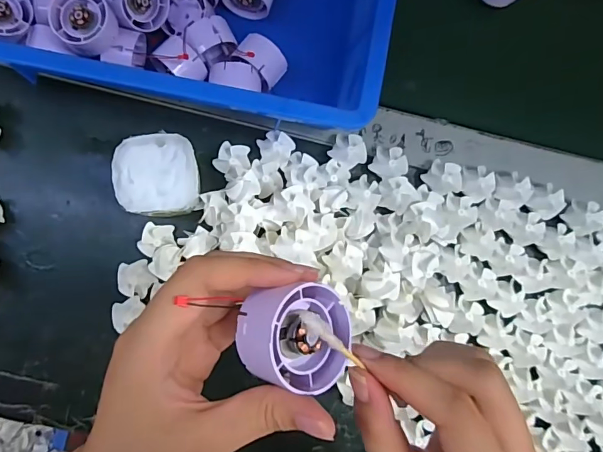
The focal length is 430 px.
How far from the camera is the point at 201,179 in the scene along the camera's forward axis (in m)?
0.394

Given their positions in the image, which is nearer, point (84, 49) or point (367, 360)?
point (367, 360)

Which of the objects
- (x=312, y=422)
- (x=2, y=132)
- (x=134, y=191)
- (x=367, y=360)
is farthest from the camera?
(x=2, y=132)

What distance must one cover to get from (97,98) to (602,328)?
50.4 centimetres

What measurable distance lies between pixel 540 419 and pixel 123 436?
376 mm

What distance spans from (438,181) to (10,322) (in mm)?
409

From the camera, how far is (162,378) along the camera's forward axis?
0.178 metres

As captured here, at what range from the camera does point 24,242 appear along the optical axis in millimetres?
367

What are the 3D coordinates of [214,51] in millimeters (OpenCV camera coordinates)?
(-80, -161, 379)

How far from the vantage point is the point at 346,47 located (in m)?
0.419

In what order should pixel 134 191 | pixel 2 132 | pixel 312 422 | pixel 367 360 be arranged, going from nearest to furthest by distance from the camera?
pixel 312 422
pixel 367 360
pixel 134 191
pixel 2 132

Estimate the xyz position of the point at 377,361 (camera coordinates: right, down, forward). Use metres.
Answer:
(0.033, 0.060, 0.203)

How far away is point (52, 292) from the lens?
37.1cm

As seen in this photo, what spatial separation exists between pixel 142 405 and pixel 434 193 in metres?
0.317

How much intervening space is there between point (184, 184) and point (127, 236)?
0.288 feet

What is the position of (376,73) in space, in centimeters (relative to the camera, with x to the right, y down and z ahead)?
(5.8, -12.2, 34.5)

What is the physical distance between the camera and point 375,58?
1.133 ft

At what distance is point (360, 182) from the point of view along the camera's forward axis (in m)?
0.399

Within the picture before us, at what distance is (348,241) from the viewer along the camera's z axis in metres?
0.397

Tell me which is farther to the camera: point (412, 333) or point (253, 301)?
point (412, 333)

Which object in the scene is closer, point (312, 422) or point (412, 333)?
point (312, 422)

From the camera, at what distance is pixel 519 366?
41.9 centimetres

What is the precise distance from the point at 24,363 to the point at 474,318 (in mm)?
404
